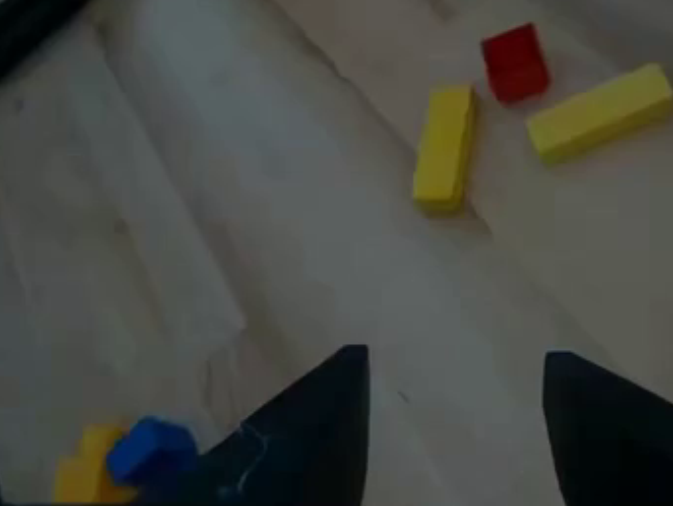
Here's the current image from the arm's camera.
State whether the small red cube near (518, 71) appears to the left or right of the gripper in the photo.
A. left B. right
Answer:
B
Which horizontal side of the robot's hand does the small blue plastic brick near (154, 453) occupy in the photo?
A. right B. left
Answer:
B
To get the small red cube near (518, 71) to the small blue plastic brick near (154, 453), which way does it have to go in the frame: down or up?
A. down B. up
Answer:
A
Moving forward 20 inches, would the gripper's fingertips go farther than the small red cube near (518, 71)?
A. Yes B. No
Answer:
A
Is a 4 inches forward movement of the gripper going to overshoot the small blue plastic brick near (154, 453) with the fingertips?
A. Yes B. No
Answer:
B
